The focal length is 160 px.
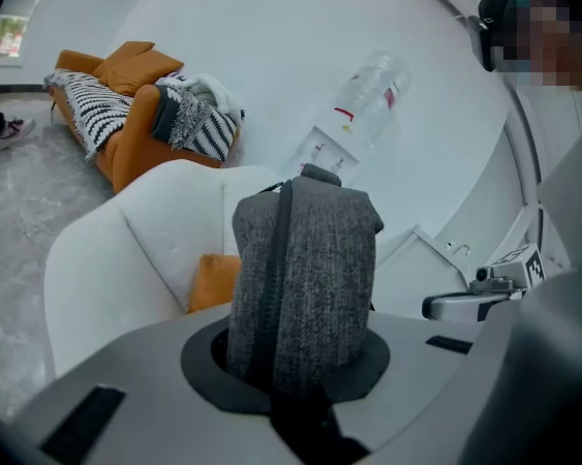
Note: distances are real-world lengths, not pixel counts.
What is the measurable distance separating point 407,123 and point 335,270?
47.70 inches

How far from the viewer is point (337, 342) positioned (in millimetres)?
60

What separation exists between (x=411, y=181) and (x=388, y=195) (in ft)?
0.673

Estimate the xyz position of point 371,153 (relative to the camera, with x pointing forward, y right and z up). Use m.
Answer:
(0.582, 0.349, 0.329)

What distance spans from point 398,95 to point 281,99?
631 millimetres

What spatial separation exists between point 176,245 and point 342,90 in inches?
34.17

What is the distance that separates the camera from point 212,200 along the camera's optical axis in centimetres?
33.7

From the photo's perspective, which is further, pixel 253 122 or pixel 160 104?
pixel 253 122

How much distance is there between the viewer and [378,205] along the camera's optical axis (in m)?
0.977

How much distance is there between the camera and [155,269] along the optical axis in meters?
0.218

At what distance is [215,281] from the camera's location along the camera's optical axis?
26.5 centimetres

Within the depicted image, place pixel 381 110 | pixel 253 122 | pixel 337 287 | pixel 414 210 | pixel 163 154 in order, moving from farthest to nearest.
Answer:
pixel 414 210 → pixel 253 122 → pixel 381 110 → pixel 163 154 → pixel 337 287

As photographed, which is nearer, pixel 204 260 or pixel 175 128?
pixel 204 260

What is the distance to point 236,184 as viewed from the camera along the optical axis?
0.389 metres

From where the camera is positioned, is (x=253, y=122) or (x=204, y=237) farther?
(x=253, y=122)

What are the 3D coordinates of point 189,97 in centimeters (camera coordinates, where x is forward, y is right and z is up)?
(33.0, -31.5, 42.7)

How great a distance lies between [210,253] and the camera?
12.99 inches

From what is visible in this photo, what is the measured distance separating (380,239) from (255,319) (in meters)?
1.222

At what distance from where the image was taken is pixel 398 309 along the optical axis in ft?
2.975

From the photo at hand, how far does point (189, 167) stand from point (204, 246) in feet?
0.596

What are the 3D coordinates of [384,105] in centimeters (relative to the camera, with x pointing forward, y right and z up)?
(52.2, 43.2, 55.5)

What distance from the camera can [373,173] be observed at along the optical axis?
2.927 feet

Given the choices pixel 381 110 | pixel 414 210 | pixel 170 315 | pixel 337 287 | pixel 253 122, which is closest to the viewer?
pixel 337 287
